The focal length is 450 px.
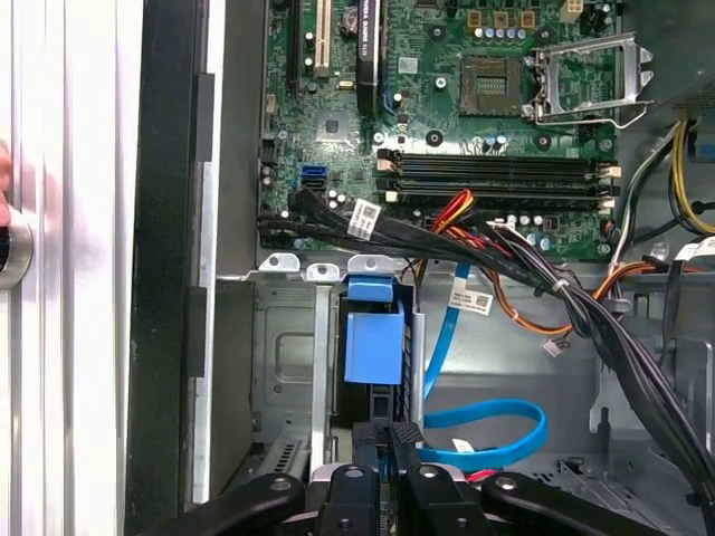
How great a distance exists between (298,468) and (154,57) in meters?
0.219

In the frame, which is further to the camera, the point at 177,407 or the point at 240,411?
the point at 240,411

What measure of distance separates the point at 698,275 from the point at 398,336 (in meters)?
0.164

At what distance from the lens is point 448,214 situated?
0.787ft

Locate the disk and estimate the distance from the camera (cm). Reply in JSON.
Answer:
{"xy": [373, 341], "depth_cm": 16.5}

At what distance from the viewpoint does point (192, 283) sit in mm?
154

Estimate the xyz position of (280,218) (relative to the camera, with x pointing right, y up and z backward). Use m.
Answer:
(-0.045, 0.033, -0.269)

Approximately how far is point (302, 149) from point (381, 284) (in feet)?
0.571

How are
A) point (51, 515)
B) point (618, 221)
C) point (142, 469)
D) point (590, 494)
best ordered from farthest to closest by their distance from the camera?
1. point (51, 515)
2. point (618, 221)
3. point (590, 494)
4. point (142, 469)

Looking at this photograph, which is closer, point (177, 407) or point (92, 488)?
point (177, 407)

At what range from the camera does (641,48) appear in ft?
0.907

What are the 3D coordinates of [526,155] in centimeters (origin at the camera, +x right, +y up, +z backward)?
(11.8, 8.1, -30.4)

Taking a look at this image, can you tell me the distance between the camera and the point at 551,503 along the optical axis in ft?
0.331

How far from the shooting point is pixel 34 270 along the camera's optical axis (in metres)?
0.329

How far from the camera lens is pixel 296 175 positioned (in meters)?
0.306

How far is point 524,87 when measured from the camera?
304 millimetres

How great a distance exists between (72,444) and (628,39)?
0.479m

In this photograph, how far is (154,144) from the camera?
0.150 meters
